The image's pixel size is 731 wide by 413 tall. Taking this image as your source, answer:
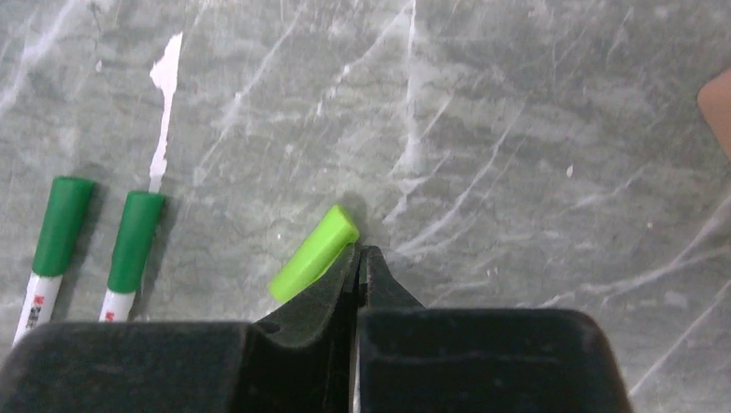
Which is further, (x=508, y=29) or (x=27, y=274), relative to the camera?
(x=27, y=274)

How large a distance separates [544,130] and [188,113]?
0.423 ft

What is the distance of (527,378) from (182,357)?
0.088 feet

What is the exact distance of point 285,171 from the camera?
0.152 m

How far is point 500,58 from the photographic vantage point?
136 millimetres

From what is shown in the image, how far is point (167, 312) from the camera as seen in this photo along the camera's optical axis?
16.9cm

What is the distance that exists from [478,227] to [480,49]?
0.062 m

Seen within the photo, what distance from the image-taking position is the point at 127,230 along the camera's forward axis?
15.2 cm

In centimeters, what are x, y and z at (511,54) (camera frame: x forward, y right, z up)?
(13.5, 5.0, 5.1)

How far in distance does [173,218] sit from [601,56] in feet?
0.544

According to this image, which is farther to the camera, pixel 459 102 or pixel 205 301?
pixel 205 301

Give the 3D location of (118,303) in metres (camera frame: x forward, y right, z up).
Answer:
(0.159, -0.096, -0.037)

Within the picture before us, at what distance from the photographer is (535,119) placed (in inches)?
5.43

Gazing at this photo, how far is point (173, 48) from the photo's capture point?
0.486 ft

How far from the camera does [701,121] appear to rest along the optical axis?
0.132 metres

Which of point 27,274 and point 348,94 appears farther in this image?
point 27,274

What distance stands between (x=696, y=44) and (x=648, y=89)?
0.020 m

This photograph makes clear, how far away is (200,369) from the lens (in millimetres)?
32

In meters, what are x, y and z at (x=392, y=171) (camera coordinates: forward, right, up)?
(0.147, 0.010, 0.013)

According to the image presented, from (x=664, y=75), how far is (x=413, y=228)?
0.324ft

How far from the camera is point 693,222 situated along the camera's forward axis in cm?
13.8
